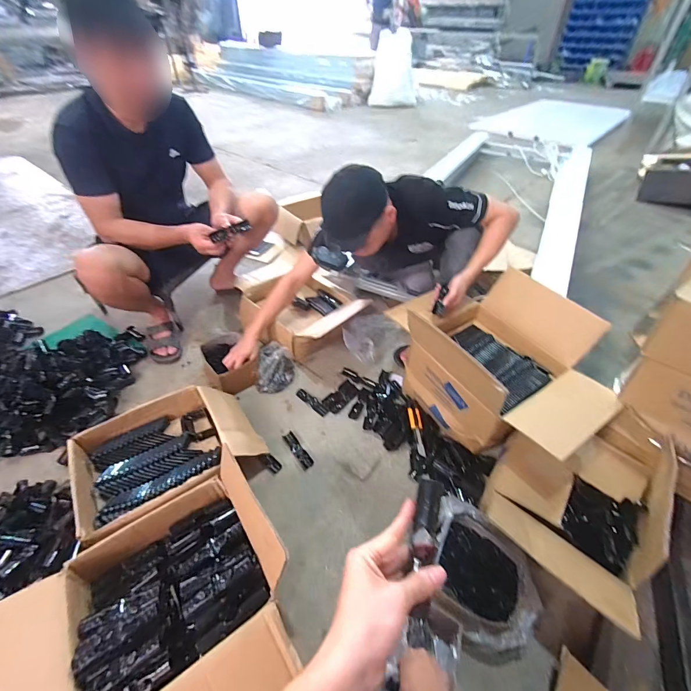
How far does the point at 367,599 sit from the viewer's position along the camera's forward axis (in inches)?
12.11

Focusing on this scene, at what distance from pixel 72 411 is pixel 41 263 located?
118.0cm

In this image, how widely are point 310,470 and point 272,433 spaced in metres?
0.161

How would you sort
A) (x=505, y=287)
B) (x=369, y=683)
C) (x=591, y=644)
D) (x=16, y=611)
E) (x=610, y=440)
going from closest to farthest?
(x=369, y=683), (x=16, y=611), (x=591, y=644), (x=610, y=440), (x=505, y=287)

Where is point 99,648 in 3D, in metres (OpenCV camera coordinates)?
(-0.404, 0.496, 0.562)

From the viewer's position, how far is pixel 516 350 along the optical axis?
3.185ft

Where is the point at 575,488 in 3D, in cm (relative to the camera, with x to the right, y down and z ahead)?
(51.7, 32.2, 77.0)

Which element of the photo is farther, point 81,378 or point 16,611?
point 81,378

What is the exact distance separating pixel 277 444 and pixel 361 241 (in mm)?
616

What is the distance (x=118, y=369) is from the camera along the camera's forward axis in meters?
1.162

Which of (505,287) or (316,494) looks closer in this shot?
(316,494)

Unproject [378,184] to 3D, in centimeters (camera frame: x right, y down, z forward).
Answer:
(8.4, -41.1, 87.5)

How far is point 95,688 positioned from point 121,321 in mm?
1233

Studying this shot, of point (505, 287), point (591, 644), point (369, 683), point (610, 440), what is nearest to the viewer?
point (369, 683)

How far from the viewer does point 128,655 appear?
0.554 m

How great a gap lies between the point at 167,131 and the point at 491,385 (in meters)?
1.201

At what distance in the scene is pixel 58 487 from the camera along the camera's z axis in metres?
0.901

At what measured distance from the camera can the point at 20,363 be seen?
1.041 m

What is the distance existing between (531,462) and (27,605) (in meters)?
1.026

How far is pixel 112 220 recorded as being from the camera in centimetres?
104.0

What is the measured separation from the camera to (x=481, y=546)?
2.504ft

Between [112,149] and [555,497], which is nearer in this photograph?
[555,497]

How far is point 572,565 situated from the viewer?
63.0cm
